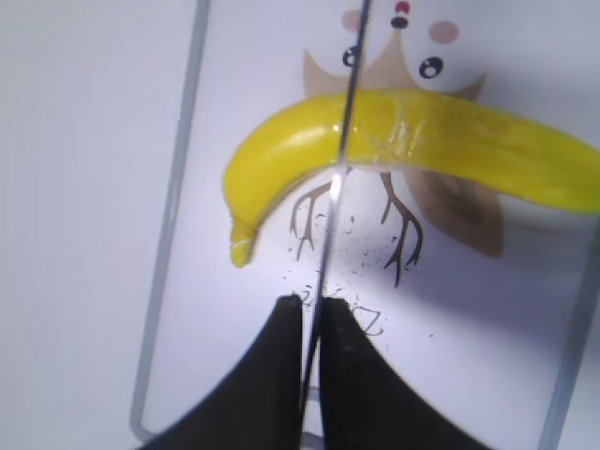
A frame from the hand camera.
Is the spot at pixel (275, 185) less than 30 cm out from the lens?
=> Yes
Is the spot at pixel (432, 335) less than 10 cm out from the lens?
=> No
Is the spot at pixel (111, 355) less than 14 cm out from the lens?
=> No
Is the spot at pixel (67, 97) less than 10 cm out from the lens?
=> No
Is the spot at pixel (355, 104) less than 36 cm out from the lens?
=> Yes
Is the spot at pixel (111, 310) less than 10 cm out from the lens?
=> No
